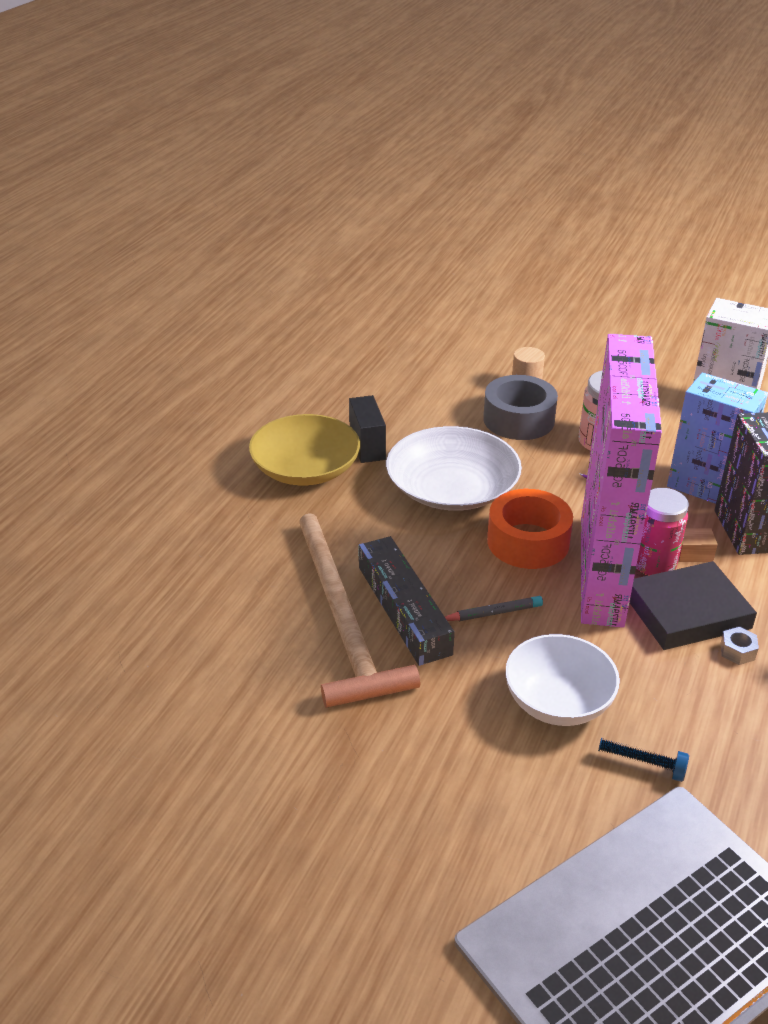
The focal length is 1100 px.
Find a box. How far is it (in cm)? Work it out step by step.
Pixel: (368, 428)
Opposite edges: (363, 396), (372, 461)
Apparent size = √((372 - 363)² + (461 - 396)²) = 66 px
True size ≈ 10.0 cm
Distance from the camera = focal length · true size / apparent size = 1100 · 10.0 / 66 = 166.7 cm
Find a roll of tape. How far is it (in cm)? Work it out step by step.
Pixel: (520, 418)
Opposite edges: (484, 404), (555, 409)
Apparent size = √((555 - 484)² + (409 - 404)²) = 71 px
True size ≈ 10.6 cm
Distance from the camera = focal length · true size / apparent size = 1100 · 10.6 / 71 = 164.2 cm
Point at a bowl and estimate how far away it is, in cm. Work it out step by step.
Pixel: (453, 467)
Opposite edges: (387, 469), (520, 469)
Apparent size = 520 - 387 = 133 px
True size ≈ 18.7 cm
Distance from the camera = focal length · true size / apparent size = 1100 · 18.7 / 133 = 154.7 cm
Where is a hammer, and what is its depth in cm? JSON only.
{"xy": [350, 633], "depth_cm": 130.4}
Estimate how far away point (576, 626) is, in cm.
135.0
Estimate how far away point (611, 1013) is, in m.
0.96
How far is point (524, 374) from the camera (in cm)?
173.7
